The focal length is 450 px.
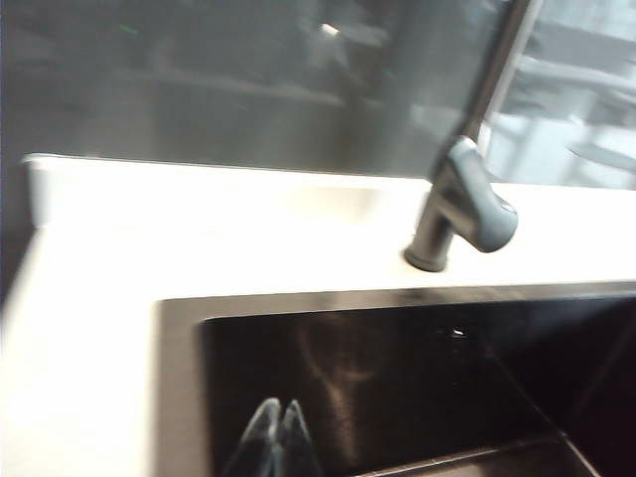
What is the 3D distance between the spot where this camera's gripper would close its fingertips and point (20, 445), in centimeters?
17.9

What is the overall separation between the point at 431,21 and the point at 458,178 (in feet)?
0.60

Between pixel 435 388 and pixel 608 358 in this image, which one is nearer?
pixel 435 388

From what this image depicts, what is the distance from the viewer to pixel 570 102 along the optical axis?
512 mm

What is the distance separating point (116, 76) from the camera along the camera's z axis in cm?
35.9

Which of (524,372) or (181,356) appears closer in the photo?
(181,356)

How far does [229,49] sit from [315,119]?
0.10 m

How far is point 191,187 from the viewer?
1.345 ft

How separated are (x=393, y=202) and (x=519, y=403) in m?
0.25

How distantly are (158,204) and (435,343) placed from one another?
0.902ft

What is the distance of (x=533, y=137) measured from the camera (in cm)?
52.0

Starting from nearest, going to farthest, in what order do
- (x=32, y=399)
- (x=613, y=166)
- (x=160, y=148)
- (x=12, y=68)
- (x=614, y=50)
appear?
(x=32, y=399) → (x=12, y=68) → (x=160, y=148) → (x=614, y=50) → (x=613, y=166)

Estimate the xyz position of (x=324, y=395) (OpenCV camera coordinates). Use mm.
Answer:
(-2, 127, 370)

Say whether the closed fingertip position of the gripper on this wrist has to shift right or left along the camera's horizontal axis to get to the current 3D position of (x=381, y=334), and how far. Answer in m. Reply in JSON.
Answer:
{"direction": "right", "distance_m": 0.053}

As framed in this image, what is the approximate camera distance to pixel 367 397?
390mm

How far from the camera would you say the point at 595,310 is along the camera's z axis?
1.453ft

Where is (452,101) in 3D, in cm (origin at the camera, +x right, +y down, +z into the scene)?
(12.9, -14.1, 46.3)

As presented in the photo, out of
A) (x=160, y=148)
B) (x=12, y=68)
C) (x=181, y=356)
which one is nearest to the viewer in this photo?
(x=181, y=356)

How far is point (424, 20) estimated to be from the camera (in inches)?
16.15

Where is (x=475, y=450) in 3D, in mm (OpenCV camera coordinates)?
(161, 228, 490)

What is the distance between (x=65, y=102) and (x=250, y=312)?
0.738 ft

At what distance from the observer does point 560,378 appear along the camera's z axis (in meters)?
0.48

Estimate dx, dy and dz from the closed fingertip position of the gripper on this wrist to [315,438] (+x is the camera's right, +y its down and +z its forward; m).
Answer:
(0.000, 0.134, 0.296)

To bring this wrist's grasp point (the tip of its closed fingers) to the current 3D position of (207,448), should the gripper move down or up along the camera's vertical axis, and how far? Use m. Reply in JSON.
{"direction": "down", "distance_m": 0.062}

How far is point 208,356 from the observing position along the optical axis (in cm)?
31.3

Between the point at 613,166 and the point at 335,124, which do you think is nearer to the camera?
the point at 335,124

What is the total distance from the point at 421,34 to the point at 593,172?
31.6cm
